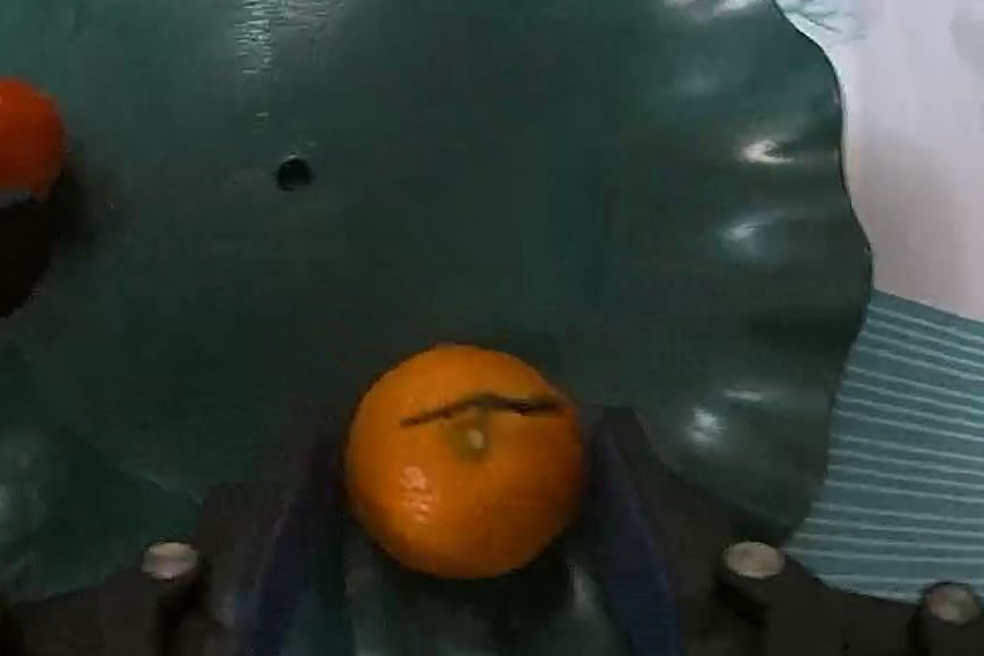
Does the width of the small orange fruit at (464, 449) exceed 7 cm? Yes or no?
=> no
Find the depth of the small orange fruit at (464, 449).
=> around 9.9 cm
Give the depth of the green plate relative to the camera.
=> around 15.5 cm
